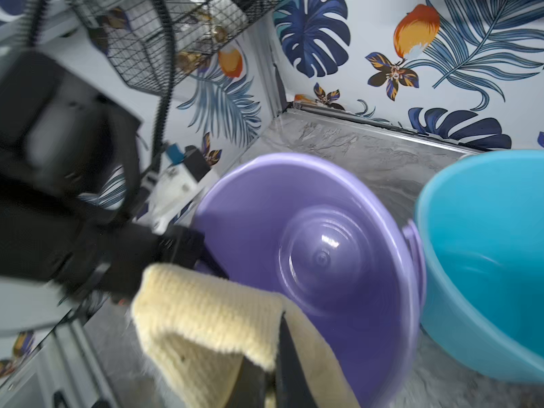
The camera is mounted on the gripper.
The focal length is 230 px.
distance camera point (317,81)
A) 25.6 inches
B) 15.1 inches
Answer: A
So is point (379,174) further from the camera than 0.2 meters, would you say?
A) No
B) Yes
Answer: B
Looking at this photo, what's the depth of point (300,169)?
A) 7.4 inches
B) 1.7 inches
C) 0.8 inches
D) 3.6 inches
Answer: A
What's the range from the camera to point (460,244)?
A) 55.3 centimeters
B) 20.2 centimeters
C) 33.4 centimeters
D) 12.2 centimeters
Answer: C
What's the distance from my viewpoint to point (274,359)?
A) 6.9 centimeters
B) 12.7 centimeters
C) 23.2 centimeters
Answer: A
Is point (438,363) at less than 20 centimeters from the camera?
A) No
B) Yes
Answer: A
